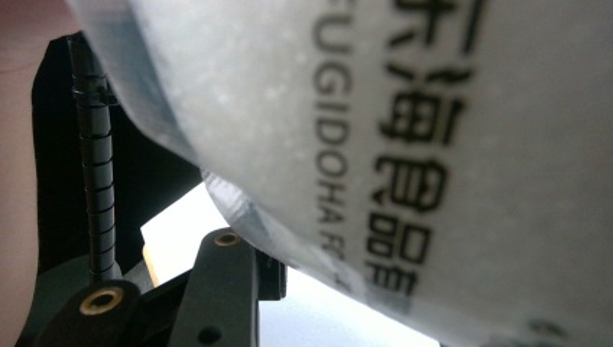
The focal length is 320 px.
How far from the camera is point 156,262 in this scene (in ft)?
1.12

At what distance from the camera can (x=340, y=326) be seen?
218mm

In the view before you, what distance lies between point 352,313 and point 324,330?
0.89 inches

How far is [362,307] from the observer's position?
0.22m

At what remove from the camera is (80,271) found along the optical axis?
0.797ft

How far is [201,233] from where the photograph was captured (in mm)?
340

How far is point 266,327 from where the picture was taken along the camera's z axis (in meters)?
0.24

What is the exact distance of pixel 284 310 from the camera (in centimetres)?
24.2

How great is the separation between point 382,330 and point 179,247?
9.02 inches

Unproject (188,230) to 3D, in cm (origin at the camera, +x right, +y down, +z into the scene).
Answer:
(-13.1, 6.4, 35.1)

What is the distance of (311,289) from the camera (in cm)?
24.6

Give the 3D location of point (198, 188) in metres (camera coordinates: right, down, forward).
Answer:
(-0.135, 0.020, 0.397)

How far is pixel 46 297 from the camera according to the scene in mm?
220

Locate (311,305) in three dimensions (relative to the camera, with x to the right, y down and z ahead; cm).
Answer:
(0.4, 10.0, 23.7)
